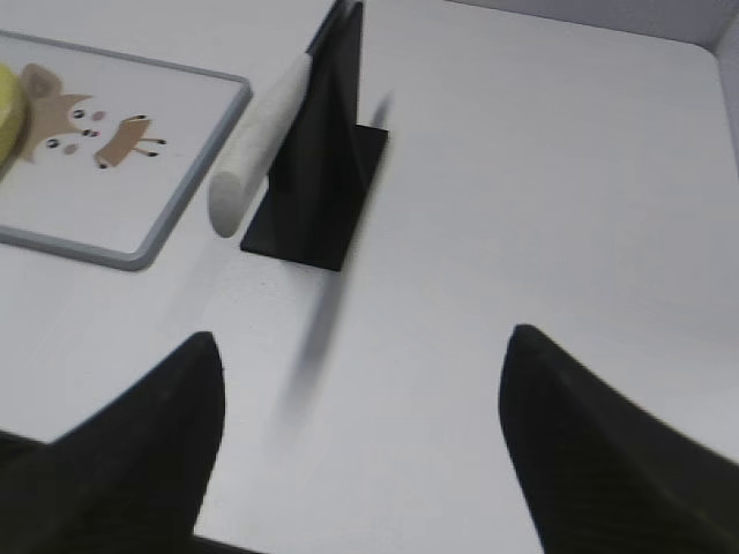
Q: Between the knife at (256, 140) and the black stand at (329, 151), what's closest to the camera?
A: knife
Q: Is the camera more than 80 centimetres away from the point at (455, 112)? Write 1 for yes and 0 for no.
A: 0
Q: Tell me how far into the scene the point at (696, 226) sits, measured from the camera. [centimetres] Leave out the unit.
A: 45.5
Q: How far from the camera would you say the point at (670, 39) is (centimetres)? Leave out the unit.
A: 60.6
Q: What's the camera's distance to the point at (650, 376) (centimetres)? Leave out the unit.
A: 37.8
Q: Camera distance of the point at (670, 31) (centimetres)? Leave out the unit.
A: 60.3
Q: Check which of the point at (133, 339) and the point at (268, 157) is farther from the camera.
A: point at (133, 339)
